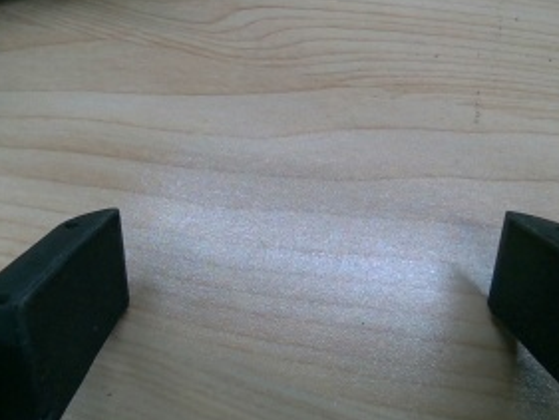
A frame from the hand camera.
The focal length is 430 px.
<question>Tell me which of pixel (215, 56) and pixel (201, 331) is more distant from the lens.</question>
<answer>pixel (215, 56)</answer>
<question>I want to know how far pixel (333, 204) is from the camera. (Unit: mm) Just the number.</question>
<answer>71</answer>
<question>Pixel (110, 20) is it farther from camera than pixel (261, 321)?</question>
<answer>Yes.</answer>
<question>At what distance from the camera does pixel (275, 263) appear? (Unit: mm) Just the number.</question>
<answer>65</answer>
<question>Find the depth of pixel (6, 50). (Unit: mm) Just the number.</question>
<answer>83</answer>
